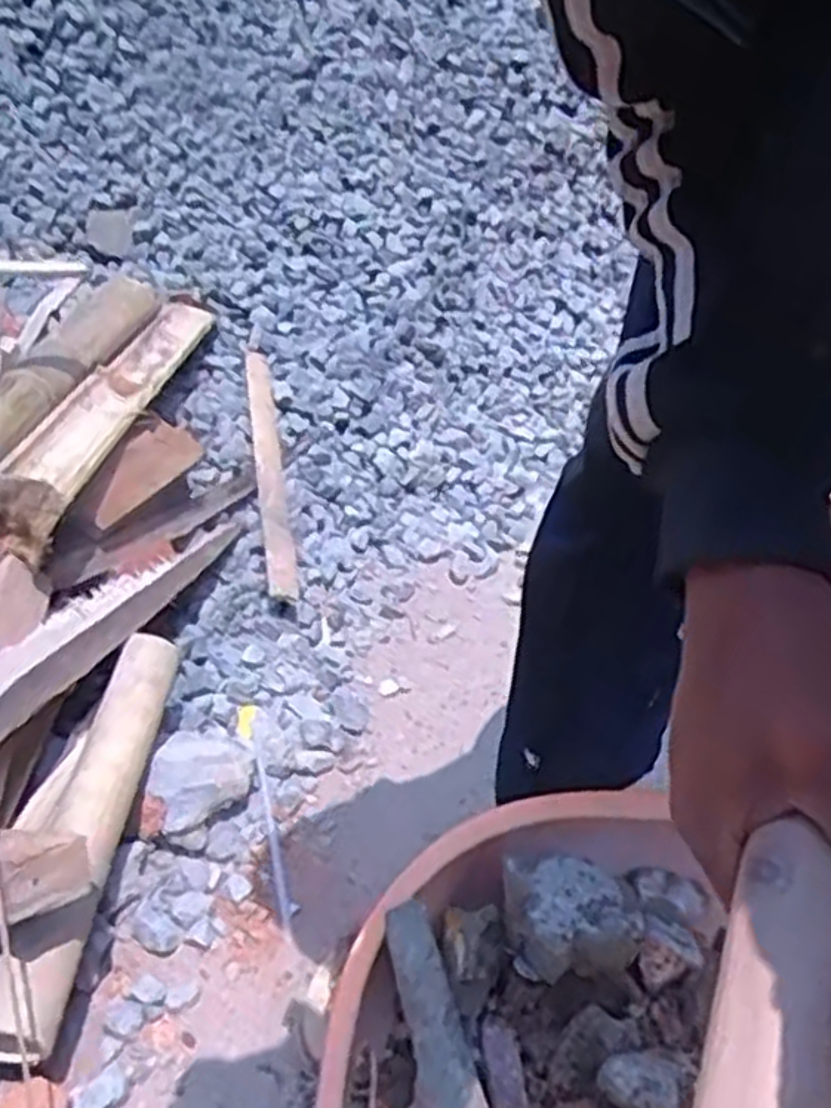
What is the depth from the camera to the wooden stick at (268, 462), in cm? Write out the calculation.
Edge pixels: (257, 352), (285, 602)
Real size parallel to the image plane ≈ 28.4 cm
Size in the image = √((285 − 257)² + (602 − 352)²) = 252 px
Focal length ≈ 970 px
Depth = focal length × real size ÷ size in the image = 970 × 28.4 ÷ 252 = 109.3 cm
